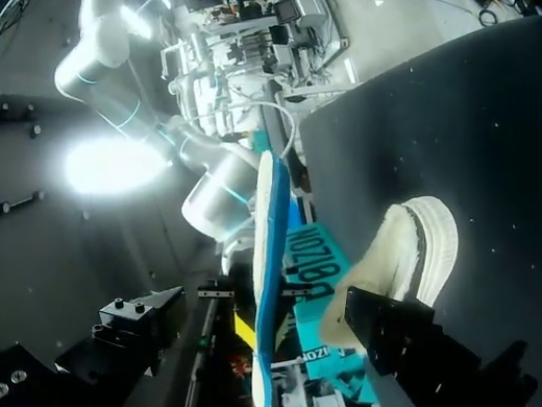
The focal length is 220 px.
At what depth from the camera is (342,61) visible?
1497mm

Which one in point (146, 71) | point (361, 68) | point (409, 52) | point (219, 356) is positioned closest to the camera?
point (409, 52)

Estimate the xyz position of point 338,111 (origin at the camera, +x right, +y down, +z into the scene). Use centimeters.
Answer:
(12.0, -16.6, 35.7)

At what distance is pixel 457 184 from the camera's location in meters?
0.134

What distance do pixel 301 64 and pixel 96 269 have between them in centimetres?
357.5

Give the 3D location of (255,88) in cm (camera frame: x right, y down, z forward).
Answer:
(-31.6, -248.7, 427.9)

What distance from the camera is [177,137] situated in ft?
1.846

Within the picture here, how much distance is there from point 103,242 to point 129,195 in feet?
3.042

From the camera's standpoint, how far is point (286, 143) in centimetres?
126.9

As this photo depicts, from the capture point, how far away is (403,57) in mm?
821

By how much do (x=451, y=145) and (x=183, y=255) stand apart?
4543mm

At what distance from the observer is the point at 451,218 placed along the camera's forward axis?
0.481ft

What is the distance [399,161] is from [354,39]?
1.575 meters

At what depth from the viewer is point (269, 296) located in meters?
0.118

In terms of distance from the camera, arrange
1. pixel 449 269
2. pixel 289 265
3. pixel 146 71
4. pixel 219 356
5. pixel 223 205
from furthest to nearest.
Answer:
pixel 146 71
pixel 219 356
pixel 289 265
pixel 223 205
pixel 449 269

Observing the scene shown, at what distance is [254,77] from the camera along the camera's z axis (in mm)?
4050

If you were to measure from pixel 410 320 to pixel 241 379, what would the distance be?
2896mm

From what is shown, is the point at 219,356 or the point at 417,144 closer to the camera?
the point at 417,144

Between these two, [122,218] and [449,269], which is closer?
[449,269]

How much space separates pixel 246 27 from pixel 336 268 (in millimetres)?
2015

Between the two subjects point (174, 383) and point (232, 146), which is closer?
point (232, 146)

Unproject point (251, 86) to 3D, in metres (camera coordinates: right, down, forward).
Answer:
(-0.402, -2.512, 4.222)

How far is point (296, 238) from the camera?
0.664 meters
